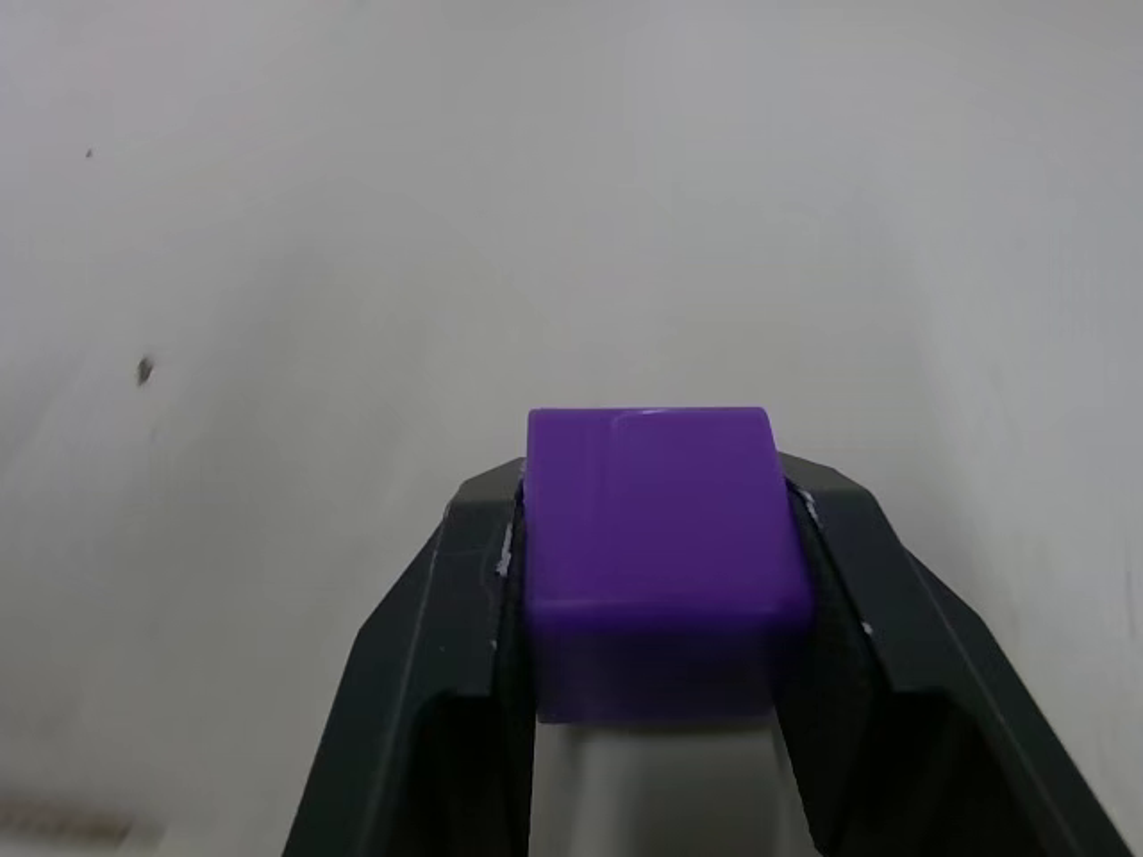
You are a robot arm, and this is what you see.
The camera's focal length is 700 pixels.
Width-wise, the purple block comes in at 1.1 inches.
